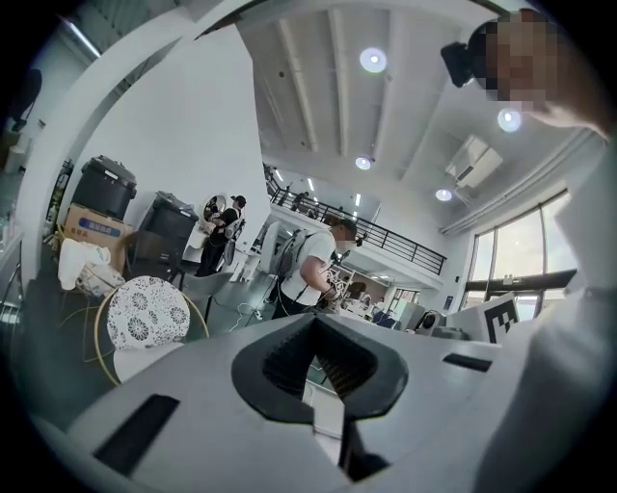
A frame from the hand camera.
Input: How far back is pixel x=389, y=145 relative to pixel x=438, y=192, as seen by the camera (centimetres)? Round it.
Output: Approximately 72 centimetres.
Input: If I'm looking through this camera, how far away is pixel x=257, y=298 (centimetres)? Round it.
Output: Approximately 267 centimetres.
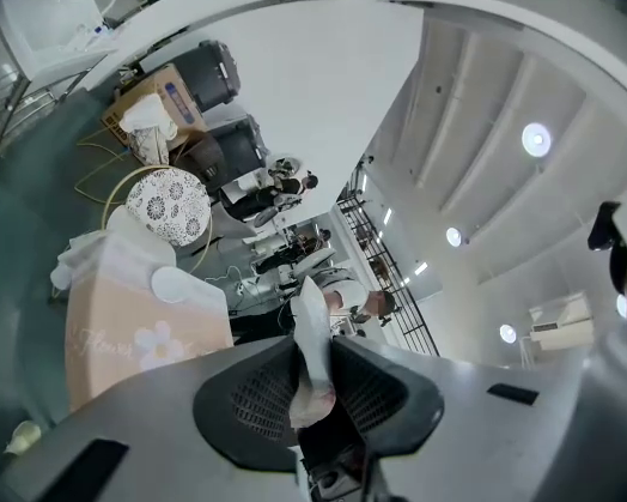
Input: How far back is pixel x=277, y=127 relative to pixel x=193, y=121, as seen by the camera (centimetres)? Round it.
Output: Approximately 102 centimetres.
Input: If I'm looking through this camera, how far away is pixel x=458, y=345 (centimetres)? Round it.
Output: Approximately 425 centimetres.
